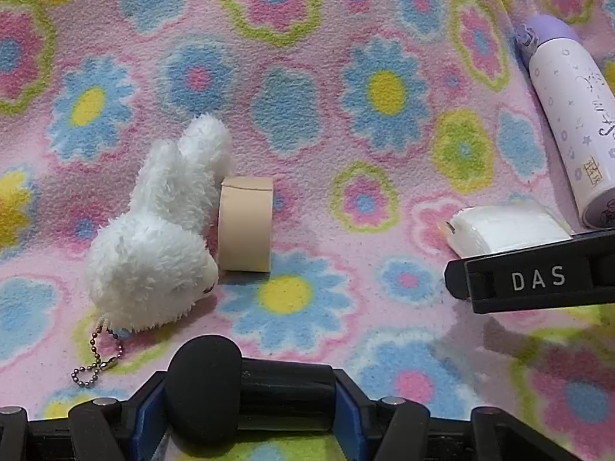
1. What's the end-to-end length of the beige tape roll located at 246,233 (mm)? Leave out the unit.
46
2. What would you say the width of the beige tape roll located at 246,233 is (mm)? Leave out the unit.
25
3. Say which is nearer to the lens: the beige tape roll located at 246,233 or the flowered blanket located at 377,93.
beige tape roll
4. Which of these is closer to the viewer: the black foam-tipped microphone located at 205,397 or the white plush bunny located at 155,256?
black foam-tipped microphone
